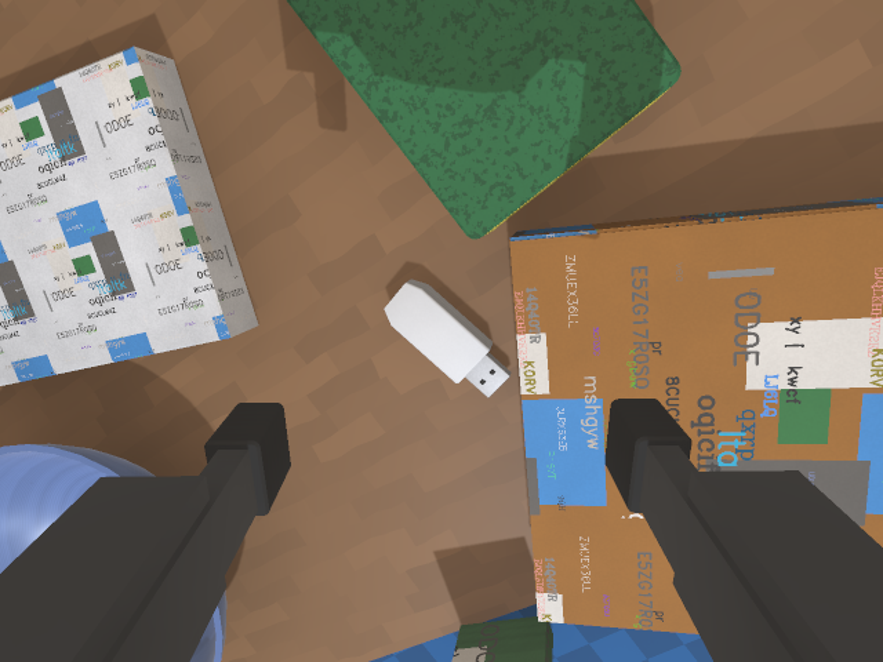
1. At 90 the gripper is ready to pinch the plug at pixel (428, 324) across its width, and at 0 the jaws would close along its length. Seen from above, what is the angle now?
approximately 41°
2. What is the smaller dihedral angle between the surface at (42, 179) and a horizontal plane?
approximately 0°
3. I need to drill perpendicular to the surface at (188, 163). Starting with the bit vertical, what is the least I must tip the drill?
approximately 90°
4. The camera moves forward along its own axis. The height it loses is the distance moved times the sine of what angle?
approximately 71°
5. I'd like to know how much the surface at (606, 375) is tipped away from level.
approximately 0°
